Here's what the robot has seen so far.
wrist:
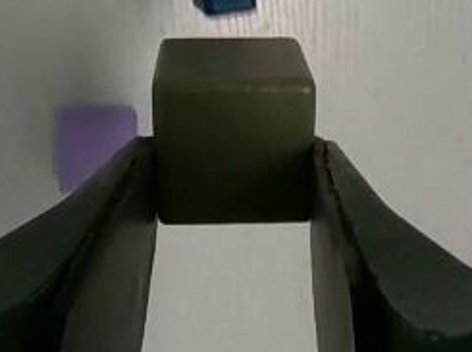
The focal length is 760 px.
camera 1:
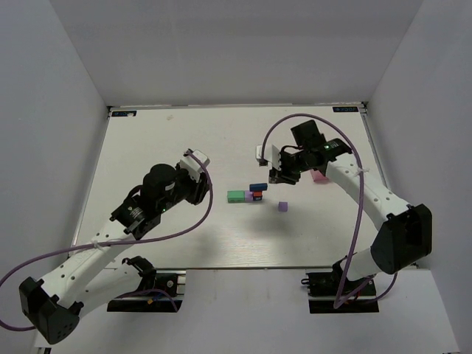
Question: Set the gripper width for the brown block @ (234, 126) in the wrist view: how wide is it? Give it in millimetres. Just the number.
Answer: 29

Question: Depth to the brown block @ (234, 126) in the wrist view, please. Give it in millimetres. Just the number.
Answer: 137

